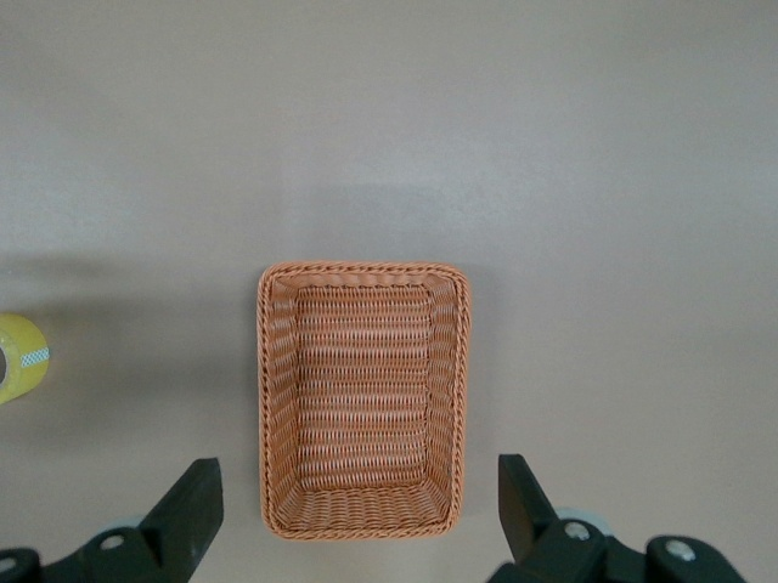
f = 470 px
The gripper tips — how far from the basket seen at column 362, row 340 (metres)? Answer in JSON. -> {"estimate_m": 0.431}
